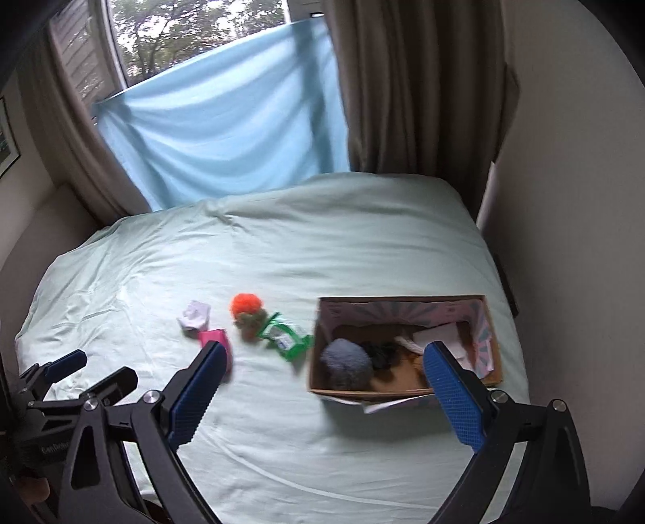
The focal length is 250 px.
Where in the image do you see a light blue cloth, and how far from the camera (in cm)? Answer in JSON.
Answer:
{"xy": [226, 133], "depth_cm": 88.3}

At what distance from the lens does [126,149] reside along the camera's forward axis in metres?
0.88

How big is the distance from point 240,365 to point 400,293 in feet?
1.25

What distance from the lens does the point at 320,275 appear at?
594 millimetres

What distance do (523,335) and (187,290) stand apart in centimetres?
101.0

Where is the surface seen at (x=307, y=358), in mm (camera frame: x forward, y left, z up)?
(481, 31, -166)

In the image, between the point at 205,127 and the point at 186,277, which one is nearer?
the point at 186,277

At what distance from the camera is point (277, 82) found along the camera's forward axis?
71.3 cm

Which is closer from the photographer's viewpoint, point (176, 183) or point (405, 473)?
point (405, 473)

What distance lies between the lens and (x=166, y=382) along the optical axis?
47.5cm

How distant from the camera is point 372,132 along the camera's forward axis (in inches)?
26.27

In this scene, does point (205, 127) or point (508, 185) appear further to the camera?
point (205, 127)

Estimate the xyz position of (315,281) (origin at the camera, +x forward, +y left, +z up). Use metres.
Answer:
(0.588, 0.018, -0.012)

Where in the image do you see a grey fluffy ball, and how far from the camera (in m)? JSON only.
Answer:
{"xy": [347, 363], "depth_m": 0.381}

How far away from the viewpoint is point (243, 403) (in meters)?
0.44

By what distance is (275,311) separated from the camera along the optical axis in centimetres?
55.5

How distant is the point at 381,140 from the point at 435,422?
30.17 inches

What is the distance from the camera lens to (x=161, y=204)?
3.863ft

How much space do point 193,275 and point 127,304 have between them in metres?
0.29

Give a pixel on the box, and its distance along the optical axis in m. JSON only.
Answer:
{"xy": [404, 347], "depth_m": 0.444}
